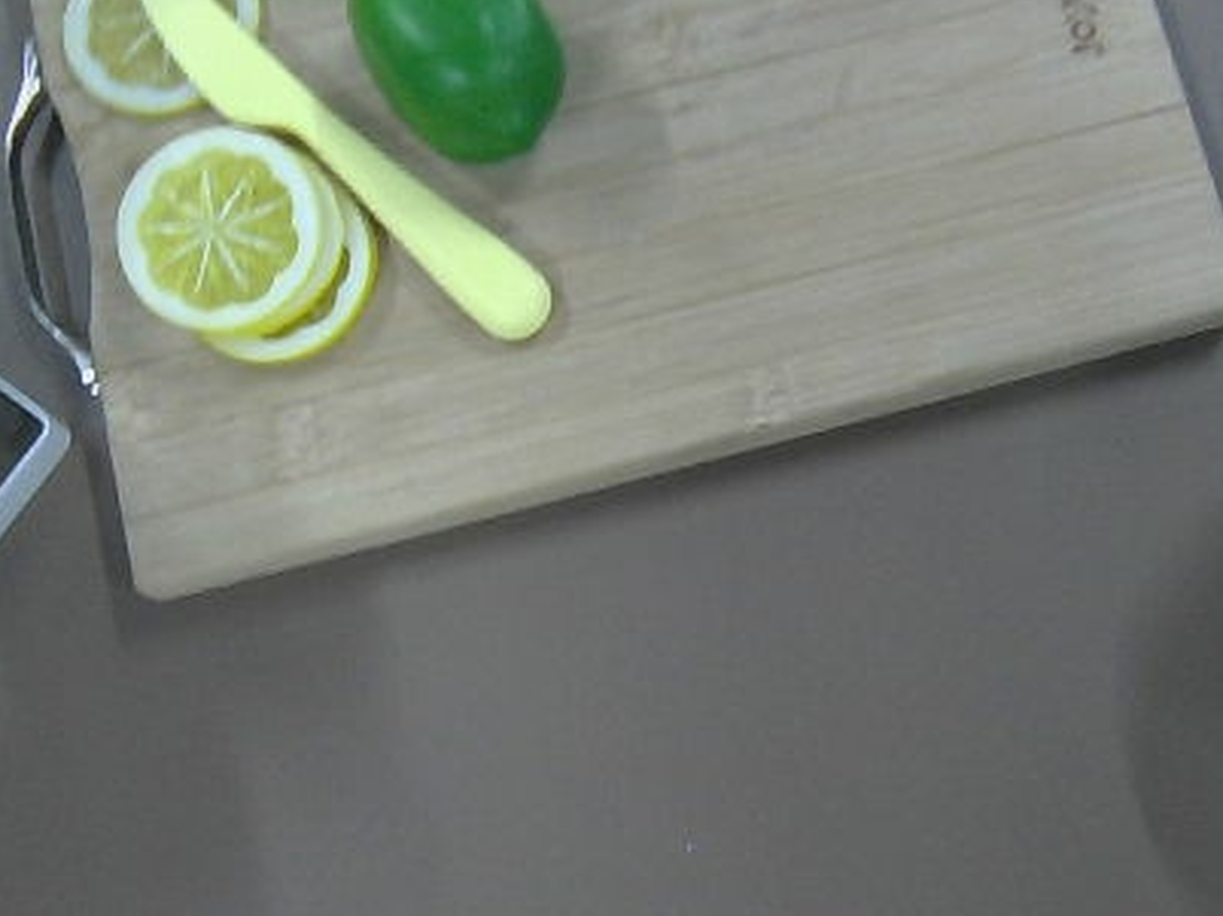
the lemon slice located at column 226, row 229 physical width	6.1 cm
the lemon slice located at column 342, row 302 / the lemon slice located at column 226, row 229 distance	3.6 cm
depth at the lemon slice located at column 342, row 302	39.9 cm
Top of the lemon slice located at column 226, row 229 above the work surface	3.8 cm
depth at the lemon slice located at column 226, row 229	39.3 cm
